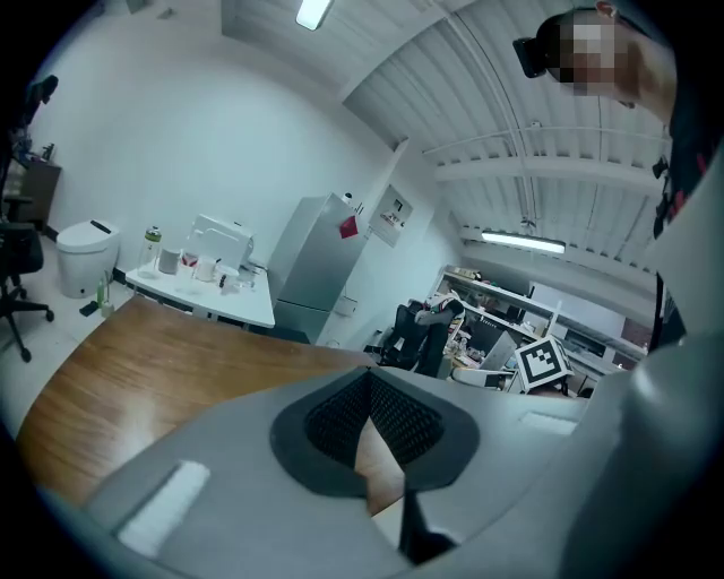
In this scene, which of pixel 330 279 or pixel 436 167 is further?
pixel 436 167

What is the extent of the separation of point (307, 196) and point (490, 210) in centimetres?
289.0

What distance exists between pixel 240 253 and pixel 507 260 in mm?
4298

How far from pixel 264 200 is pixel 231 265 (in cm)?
94.9

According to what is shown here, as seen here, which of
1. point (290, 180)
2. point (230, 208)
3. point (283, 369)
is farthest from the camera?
point (290, 180)

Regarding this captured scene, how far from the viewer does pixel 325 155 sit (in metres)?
1.50

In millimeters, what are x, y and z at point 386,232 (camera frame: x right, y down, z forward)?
(264, -662, 2024)

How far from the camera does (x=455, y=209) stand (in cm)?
297.4

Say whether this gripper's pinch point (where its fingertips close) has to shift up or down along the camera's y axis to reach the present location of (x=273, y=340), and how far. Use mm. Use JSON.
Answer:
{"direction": "down", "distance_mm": 152}

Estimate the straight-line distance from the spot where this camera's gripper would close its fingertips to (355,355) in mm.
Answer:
771

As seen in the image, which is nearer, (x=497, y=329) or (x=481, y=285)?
(x=497, y=329)

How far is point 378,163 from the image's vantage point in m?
1.84

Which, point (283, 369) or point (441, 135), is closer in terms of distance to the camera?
point (283, 369)

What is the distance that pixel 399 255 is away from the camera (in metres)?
2.27

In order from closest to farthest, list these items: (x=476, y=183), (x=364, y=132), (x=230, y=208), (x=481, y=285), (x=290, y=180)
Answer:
(x=230, y=208), (x=290, y=180), (x=364, y=132), (x=476, y=183), (x=481, y=285)

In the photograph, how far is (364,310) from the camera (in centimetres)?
222.2

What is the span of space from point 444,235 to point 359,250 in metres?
2.16

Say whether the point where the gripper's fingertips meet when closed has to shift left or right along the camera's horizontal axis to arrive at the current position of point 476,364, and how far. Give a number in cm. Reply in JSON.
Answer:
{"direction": "right", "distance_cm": 137.3}

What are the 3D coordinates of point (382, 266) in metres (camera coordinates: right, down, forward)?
(0.233, -0.258, 2.163)

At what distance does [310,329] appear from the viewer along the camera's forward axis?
57.12 inches

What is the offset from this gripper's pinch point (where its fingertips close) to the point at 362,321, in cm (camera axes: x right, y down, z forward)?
(-3.6, 42.2, 215.1)

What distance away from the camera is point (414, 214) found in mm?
2197

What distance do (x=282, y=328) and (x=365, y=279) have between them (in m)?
1.15

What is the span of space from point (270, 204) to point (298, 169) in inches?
17.40

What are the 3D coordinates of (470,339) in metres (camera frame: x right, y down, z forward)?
(1.616, 0.822, 2.321)

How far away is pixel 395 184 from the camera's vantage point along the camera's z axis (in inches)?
74.26

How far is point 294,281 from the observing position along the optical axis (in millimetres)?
1189
